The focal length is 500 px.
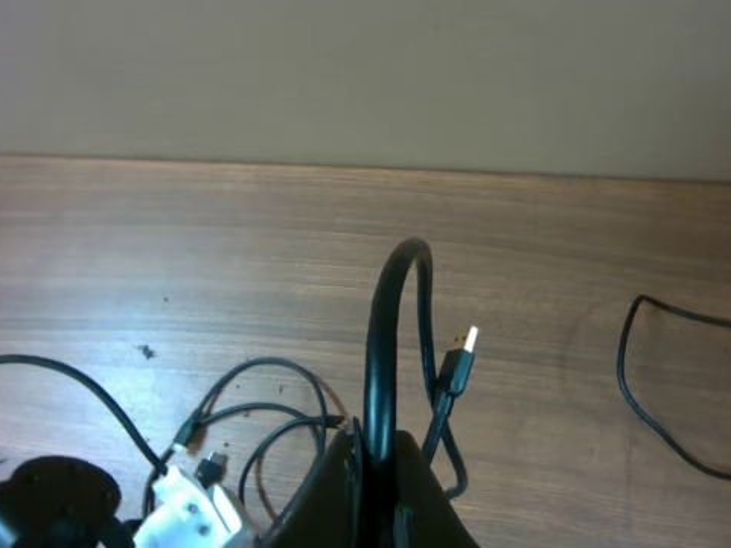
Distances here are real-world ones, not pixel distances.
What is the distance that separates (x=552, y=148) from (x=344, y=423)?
0.379 metres

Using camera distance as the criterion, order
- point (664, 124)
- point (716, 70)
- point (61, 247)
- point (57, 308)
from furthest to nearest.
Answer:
point (61, 247) > point (57, 308) > point (664, 124) > point (716, 70)

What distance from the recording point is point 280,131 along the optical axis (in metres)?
0.594

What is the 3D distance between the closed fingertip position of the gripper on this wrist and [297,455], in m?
0.420

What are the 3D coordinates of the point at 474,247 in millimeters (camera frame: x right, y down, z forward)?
(124, -30, 562)

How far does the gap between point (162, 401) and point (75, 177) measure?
1.157ft

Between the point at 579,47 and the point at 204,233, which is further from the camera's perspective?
the point at 204,233

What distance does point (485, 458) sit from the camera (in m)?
0.464

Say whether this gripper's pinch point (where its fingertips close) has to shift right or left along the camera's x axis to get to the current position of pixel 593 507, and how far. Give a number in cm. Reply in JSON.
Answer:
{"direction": "right", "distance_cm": 20.3}

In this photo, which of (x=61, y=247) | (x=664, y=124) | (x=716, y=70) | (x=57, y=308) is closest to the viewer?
(x=716, y=70)

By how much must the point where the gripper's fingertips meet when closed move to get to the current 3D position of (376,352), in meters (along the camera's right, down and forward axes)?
(0.001, -0.019, 0.001)

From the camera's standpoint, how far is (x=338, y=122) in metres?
0.565

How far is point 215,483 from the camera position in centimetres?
48.1

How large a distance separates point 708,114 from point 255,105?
476 millimetres

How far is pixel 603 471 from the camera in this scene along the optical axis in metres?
0.448

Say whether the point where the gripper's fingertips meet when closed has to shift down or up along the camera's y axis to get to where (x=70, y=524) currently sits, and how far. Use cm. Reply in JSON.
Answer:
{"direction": "down", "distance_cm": 9.2}

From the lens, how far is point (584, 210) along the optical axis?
1.858ft

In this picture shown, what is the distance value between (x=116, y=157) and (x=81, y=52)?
7.08 inches

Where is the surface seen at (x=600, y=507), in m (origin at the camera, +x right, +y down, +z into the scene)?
(0.211, 0.210, 0.435)

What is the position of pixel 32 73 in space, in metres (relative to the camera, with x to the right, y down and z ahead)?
(-0.376, -0.227, 0.560)

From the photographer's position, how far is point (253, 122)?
22.98 inches

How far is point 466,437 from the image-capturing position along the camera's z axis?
0.474m

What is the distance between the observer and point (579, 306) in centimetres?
51.8

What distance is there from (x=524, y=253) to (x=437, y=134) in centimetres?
16.7

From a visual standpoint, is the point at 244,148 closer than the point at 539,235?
No

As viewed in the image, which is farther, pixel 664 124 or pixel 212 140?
pixel 212 140

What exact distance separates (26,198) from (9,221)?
0.037 metres
